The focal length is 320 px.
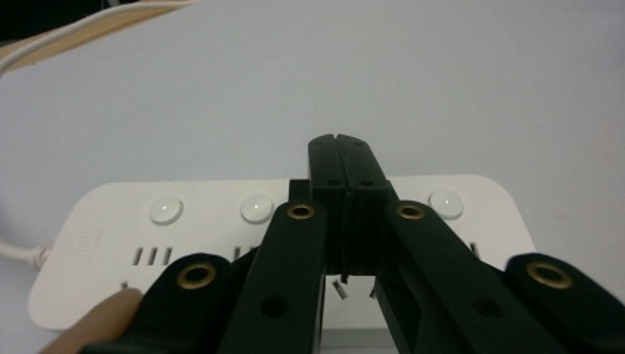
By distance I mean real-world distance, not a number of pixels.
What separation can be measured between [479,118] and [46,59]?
0.381 m

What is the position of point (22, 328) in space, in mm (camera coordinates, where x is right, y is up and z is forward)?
(-139, -72, 153)

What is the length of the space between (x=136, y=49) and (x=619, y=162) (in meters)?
0.386

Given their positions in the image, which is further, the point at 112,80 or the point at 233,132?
the point at 112,80

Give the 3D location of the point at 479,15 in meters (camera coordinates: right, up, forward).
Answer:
(0.160, 0.155, 0.305)

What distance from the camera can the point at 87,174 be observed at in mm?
209

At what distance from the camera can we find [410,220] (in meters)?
0.074

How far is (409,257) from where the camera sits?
6.4 centimetres

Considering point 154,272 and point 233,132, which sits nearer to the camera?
point 154,272

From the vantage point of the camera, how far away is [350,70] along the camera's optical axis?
26.2 centimetres

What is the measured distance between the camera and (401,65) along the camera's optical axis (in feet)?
0.862

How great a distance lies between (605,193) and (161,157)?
0.272 meters

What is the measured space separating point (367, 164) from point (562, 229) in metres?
0.143

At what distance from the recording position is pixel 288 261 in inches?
2.41

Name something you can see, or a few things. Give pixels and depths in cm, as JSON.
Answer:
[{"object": "power strip", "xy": [95, 221], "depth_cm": 15.1}]

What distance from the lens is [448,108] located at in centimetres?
22.9

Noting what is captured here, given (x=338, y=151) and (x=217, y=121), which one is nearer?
(x=338, y=151)

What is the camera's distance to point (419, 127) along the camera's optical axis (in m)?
0.219
